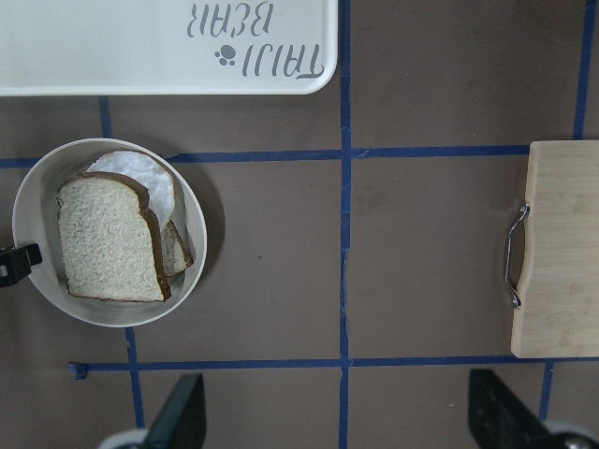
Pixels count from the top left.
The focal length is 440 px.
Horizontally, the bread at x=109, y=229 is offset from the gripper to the left.
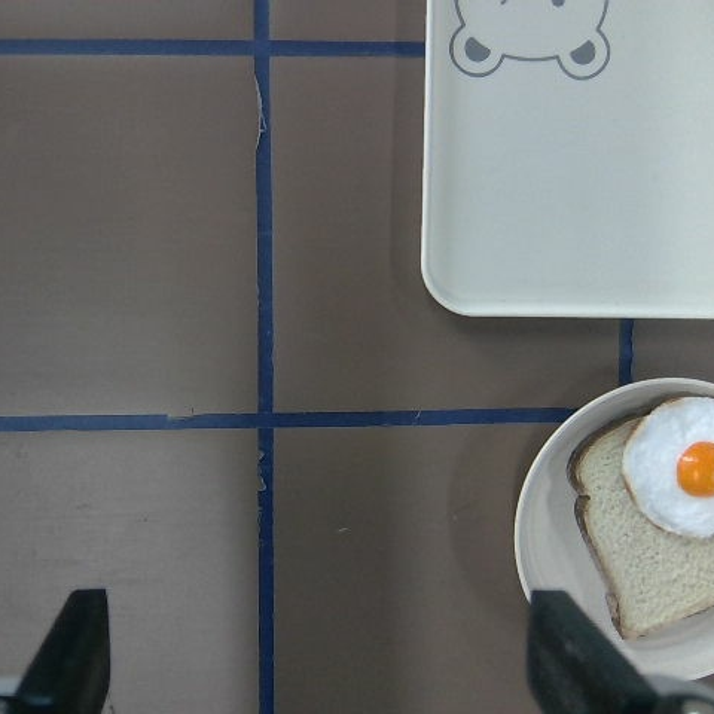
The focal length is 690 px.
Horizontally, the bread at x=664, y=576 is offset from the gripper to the right.
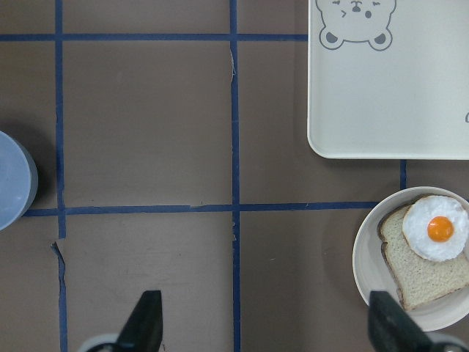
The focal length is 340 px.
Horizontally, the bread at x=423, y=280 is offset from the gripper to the right.
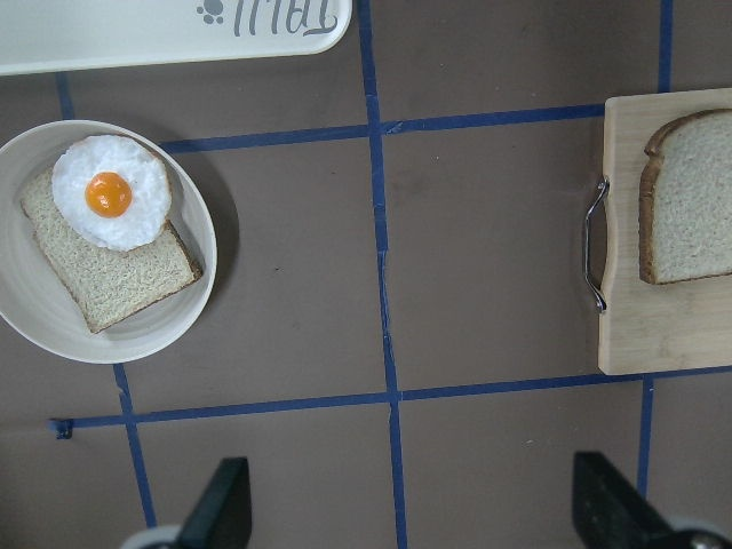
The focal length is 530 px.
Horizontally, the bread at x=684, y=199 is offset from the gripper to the right.
